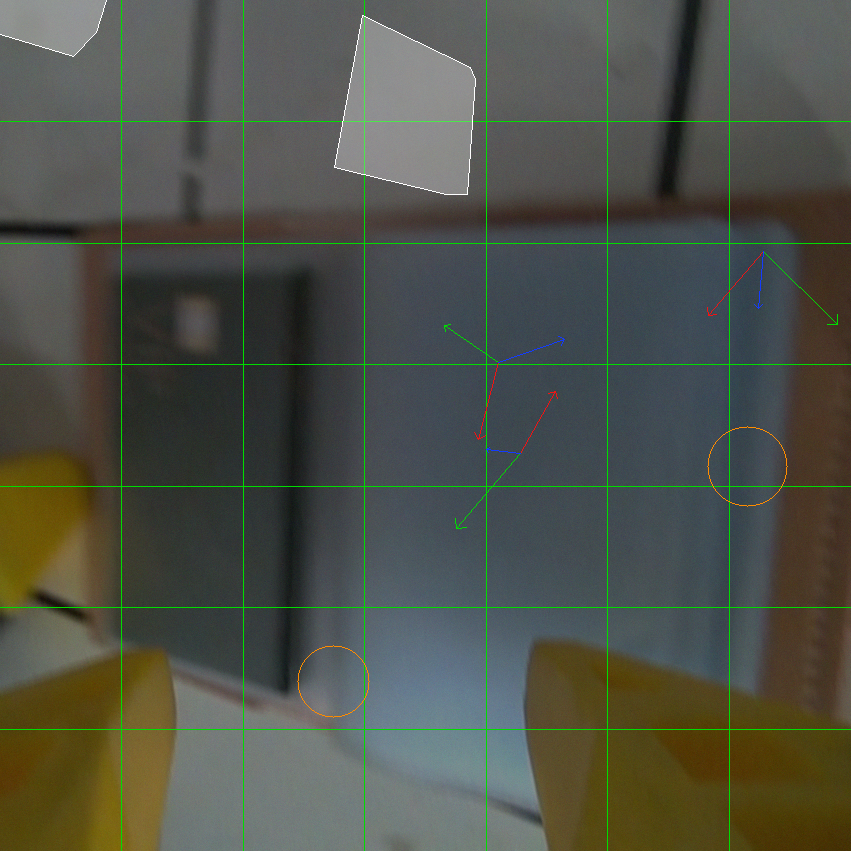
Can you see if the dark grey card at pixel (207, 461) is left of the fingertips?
yes
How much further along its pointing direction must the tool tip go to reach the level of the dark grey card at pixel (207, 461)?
69 mm
